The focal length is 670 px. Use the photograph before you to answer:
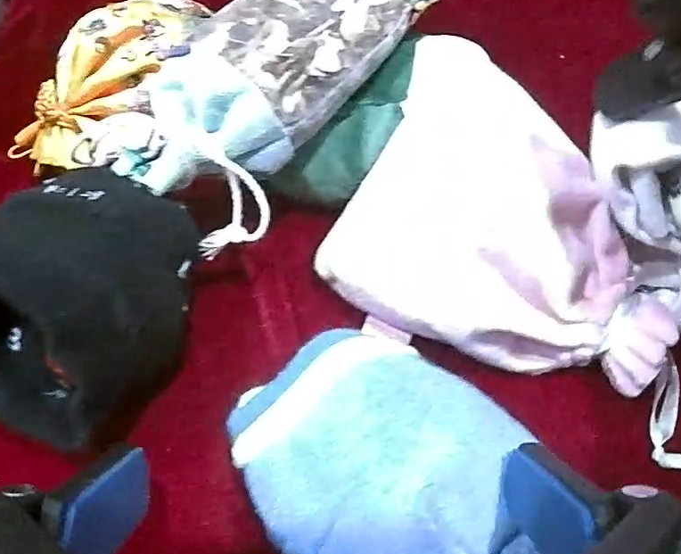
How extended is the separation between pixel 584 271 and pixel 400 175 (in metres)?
0.06

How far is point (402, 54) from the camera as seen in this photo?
0.20 m

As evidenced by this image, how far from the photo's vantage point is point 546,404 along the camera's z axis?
19.3cm

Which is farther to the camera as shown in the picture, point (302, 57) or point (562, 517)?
point (302, 57)

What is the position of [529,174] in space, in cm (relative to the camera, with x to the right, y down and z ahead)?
(5.0, -2.7, 17.1)

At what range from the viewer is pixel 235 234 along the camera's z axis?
0.636 feet

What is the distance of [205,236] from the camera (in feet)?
0.64

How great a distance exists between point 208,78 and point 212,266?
2.49 inches

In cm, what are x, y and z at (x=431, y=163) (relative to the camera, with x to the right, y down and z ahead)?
(2.5, -3.1, 18.1)

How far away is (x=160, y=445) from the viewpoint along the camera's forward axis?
17.9cm

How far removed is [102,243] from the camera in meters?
0.16

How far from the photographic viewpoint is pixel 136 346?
16.4 cm

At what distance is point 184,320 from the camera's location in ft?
0.61

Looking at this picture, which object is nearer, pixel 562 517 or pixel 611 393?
pixel 562 517

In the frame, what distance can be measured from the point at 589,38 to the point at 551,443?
0.15 m

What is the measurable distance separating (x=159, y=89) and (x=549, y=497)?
15.7cm

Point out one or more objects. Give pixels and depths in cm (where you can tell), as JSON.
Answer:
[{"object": "pink drawstring bag", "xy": [466, 244], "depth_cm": 17.5}, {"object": "light blue plush pouch", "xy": [378, 485]}, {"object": "yellow pouch", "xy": [109, 65], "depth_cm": 22.2}, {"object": "patterned pouch", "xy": [307, 49], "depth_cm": 18.6}, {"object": "black sock roll", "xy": [67, 306], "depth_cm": 14.8}]

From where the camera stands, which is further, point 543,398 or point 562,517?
point 543,398
